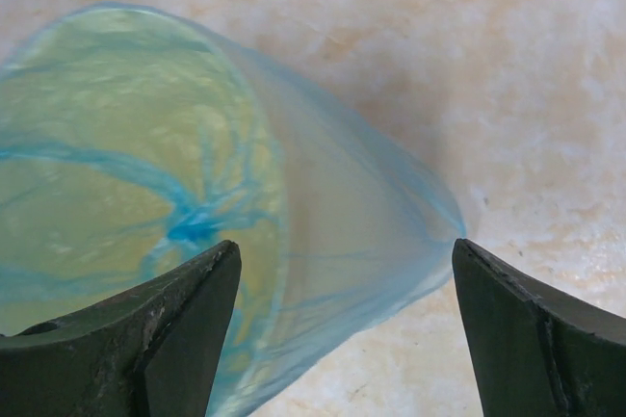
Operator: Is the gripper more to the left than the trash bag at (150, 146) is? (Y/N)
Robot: N.
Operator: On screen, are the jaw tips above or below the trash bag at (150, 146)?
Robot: Below.
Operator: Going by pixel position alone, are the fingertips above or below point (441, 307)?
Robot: Above.
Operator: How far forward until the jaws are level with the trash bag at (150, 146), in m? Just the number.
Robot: 0.147
